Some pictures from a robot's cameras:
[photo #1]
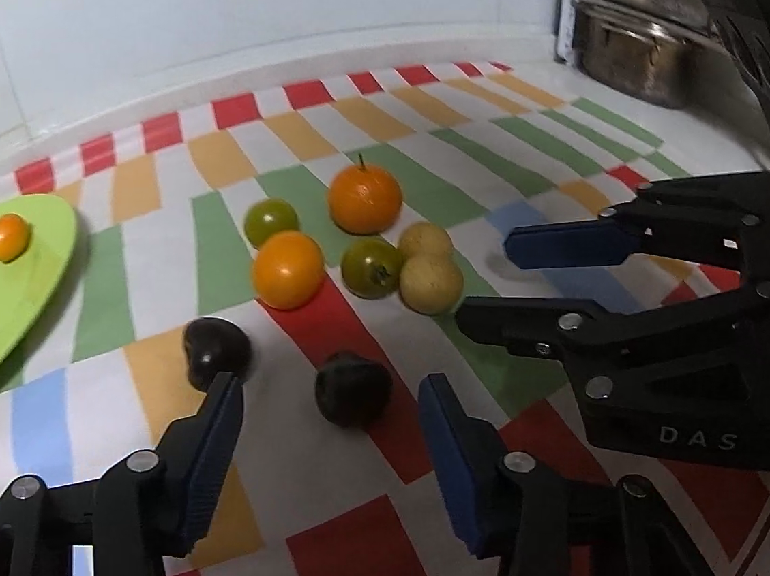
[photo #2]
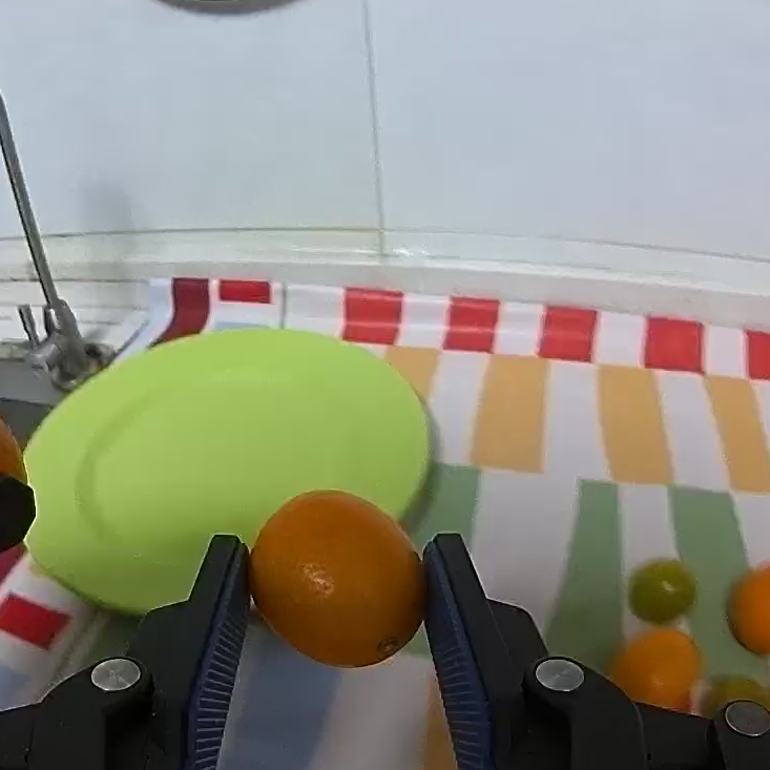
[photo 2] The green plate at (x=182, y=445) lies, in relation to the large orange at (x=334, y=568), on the left side of it in the image.
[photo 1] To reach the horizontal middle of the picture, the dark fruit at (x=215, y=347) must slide right.
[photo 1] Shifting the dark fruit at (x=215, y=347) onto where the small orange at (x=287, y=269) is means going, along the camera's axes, 1.0 inches to the right, 1.2 inches up and 1.1 inches forward.
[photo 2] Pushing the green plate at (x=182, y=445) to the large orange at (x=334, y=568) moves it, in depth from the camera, closer
